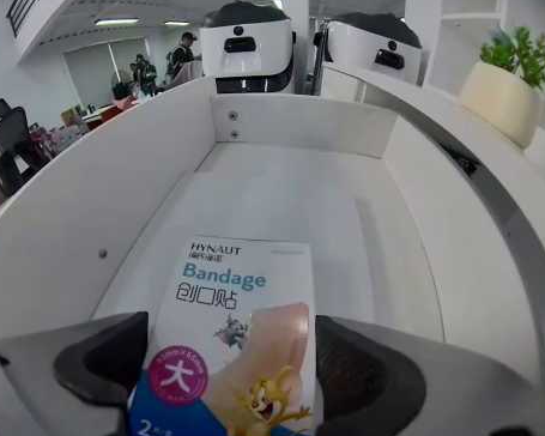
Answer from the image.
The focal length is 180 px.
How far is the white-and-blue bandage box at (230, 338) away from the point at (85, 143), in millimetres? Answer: 146
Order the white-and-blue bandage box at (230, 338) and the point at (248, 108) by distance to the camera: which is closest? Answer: white-and-blue bandage box at (230, 338)
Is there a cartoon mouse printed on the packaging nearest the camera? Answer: Yes, there is
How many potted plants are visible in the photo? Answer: One potted plant
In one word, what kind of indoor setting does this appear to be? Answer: Office
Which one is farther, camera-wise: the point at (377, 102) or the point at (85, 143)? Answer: point at (377, 102)
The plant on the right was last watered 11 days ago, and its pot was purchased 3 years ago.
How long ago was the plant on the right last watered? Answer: 11 days ago
